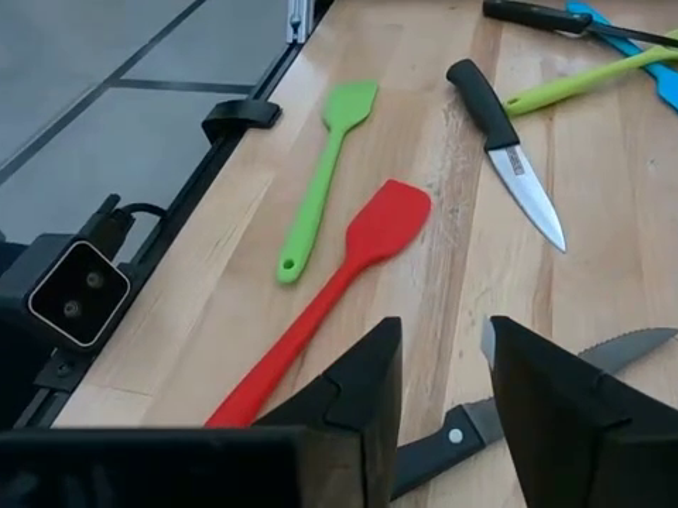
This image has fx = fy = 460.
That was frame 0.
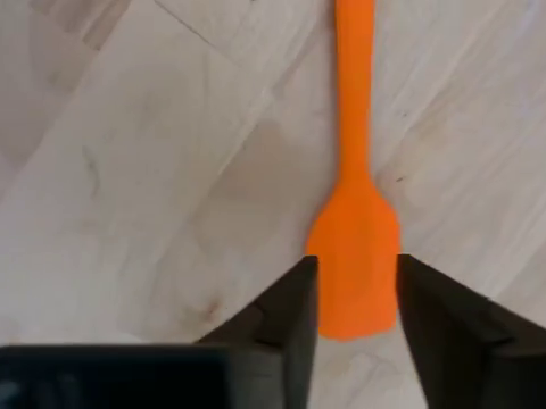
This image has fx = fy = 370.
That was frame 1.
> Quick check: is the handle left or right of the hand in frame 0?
right
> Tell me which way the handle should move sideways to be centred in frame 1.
left
